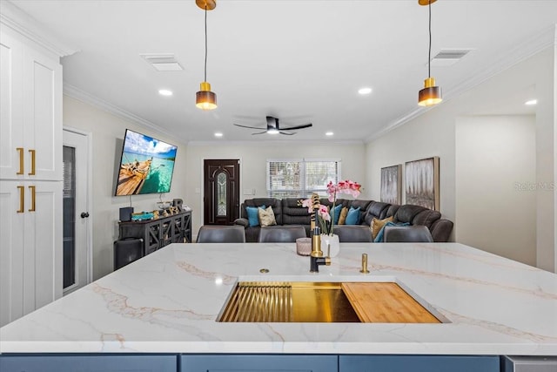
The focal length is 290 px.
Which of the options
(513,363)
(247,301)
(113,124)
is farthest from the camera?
(113,124)

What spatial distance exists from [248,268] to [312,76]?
216 cm

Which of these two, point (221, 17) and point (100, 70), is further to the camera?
point (100, 70)

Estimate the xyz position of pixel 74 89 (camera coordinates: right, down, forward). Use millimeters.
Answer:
(-2279, -1079, 3285)

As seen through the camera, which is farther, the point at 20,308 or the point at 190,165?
the point at 190,165

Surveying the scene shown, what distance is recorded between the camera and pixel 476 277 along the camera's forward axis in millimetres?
1363

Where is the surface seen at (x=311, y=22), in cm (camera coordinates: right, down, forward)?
(22, -111, 200)

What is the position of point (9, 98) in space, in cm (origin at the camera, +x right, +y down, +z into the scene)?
(-169, -55, 184)

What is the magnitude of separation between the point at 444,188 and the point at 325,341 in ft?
11.3

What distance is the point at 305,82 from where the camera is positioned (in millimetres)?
3137

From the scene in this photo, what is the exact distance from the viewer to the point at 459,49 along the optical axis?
2.40m

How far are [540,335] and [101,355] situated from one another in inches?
49.6

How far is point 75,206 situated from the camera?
3457mm

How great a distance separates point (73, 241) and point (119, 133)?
166 centimetres

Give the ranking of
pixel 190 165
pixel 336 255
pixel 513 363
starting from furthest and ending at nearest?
1. pixel 190 165
2. pixel 336 255
3. pixel 513 363

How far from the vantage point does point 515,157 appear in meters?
3.49

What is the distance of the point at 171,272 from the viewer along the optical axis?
1.47 m

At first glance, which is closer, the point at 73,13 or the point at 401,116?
the point at 73,13

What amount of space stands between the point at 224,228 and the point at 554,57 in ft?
9.25

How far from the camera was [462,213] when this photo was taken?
346 centimetres

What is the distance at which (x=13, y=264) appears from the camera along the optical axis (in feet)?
6.12

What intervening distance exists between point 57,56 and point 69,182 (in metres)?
1.62

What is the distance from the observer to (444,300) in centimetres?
110
